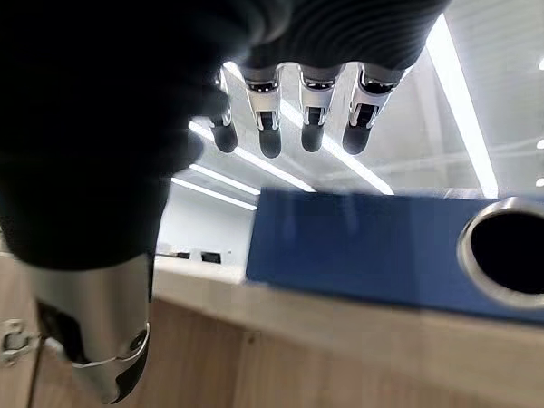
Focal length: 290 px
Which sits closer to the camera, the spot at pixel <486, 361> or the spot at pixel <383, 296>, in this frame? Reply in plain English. For the spot at pixel <486, 361> versus the spot at pixel <383, 296>, closer to the camera is the spot at pixel <486, 361>.
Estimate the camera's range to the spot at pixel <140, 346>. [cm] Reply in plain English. The z-distance from the camera to the spot at pixel <140, 346> is 7.6 centimeters.
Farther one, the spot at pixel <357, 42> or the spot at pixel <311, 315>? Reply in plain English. Of the spot at pixel <357, 42> and the spot at pixel <311, 315>, the one with the larger depth is the spot at pixel <311, 315>.
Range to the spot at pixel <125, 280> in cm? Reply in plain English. Measured from the camera, the spot at pixel <125, 280> is 6.4 centimeters away.
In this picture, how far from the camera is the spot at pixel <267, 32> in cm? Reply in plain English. The distance from the camera to the spot at pixel <267, 32> is 6.7 centimeters.
